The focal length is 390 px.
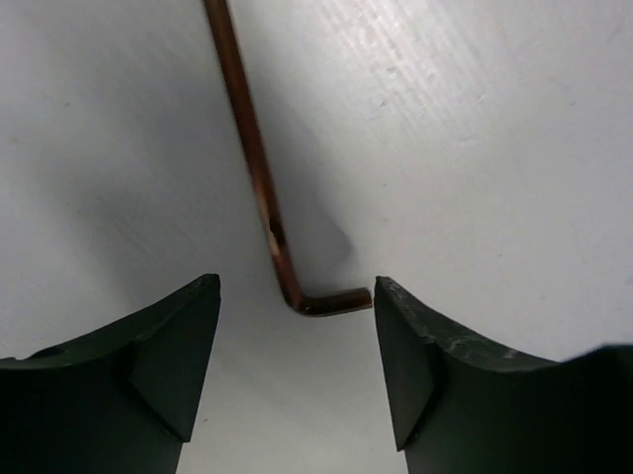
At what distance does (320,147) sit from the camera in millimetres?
151

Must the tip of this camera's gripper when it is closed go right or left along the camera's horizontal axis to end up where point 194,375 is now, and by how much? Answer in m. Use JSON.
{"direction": "left", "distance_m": 0.030}

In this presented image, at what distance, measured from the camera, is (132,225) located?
6.33 inches

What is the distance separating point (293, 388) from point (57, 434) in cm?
16.3

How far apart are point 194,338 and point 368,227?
0.086 m

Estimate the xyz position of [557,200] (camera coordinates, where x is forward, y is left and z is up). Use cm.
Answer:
(16.9, -10.9, 1.8)

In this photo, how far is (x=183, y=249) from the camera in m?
0.167

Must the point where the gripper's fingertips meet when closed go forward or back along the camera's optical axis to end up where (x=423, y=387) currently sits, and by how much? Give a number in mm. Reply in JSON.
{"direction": "back", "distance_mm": 66}

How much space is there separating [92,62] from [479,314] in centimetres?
20.0

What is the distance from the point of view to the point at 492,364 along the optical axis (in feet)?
0.210

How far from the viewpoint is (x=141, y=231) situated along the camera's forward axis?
0.533ft

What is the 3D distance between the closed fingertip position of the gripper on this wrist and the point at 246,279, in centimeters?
3.6

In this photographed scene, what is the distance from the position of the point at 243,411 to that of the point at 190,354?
119 mm

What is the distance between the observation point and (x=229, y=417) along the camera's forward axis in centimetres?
22.0

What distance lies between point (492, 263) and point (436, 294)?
0.030 metres

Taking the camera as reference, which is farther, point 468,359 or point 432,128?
point 432,128

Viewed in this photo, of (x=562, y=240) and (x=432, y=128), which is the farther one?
(x=562, y=240)

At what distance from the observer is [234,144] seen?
0.148 metres

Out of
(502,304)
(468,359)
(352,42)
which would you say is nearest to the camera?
(468,359)

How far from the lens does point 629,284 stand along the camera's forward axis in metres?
0.195

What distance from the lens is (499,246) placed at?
0.178 meters

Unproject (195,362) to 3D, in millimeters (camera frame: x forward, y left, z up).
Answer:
(121, 36, -38)

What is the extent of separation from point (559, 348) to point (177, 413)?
8.06 inches

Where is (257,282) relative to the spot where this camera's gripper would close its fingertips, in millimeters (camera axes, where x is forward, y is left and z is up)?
(29, 18, -3)

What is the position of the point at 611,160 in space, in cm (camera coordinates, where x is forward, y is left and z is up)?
(16.2, -12.8, 3.4)

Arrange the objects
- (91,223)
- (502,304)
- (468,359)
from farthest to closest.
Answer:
(502,304) → (91,223) → (468,359)

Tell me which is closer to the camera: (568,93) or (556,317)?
(568,93)
